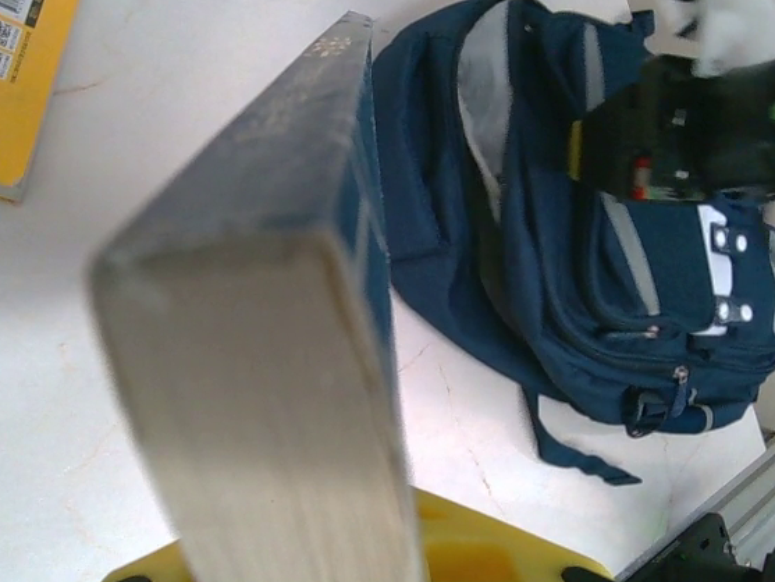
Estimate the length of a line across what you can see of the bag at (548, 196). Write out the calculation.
Physical span ≈ 37.3 cm
Edge pixels: (439, 12), (689, 433)
Apparent span = √((689 - 439)² + (433 - 12)²) = 490 px
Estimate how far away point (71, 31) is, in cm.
30.2
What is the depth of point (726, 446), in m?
0.582
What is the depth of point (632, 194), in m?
0.271
